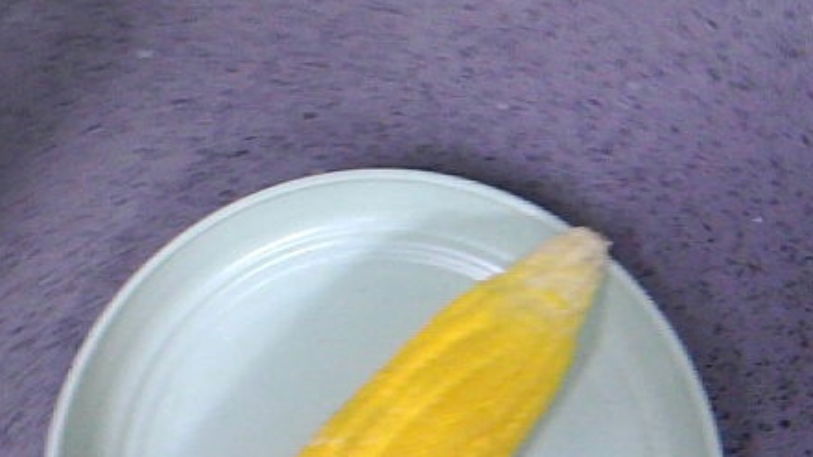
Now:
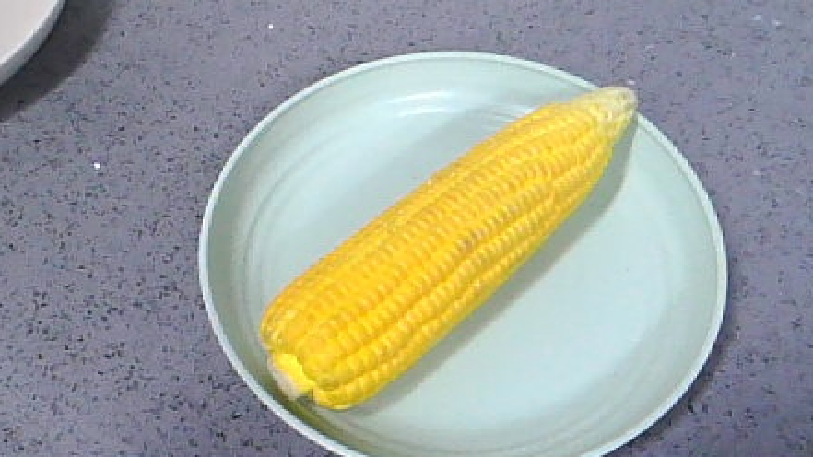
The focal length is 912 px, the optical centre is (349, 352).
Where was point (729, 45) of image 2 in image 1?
[747, 72]
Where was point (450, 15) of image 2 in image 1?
[361, 60]
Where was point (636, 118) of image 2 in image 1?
[609, 272]
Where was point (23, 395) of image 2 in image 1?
out of view
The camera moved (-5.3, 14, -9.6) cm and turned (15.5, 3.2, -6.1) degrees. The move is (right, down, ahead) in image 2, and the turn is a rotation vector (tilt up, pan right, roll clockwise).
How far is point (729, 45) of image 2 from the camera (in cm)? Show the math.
In image 1: (747, 72)
Lens distortion: small
With the camera's turn undone = (747, 72) rotated by (-15.5, -3.2, 6.1) degrees = (687, 368)
Shift in y = 368 - 45 = 323 px
Pixels from centre = 368 - 352 = 16 px
Depth = (focal length * move down - pixels from centre * move ahead) / shift = (912 * 14 - 16 * (-9.6)) / 323 = (12768 - (-153.6)) / 323 = 12921.6 / 323 = 40.0 cm
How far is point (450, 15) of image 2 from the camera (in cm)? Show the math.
In image 1: (361, 60)
Lens distortion: small
With the camera's turn undone = (361, 60) rotated by (-15.5, -3.2, 6.1) degrees = (327, 316)
Shift in y = 316 - 15 = 301 px
Pixels from centre = 316 - 352 = -36 px
Depth = (focal length * move down - pixels from centre * move ahead) / shift = (912 * 14 - (-36) * (-9.6)) / 301 = (12768 - 345.6) / 301 = 12422.4 / 301 = 41.3 cm
